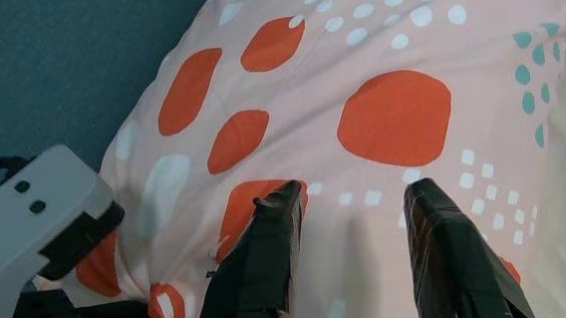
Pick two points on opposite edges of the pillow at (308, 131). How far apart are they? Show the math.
Physical size ≈ 26.4 cm
Endpoints: (138, 103), (543, 171)
Size in the image = √((543 - 138)² + (171 - 103)²) = 411 px
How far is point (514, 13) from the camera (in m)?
0.250
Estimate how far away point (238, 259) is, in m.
0.075
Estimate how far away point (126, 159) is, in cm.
24.7
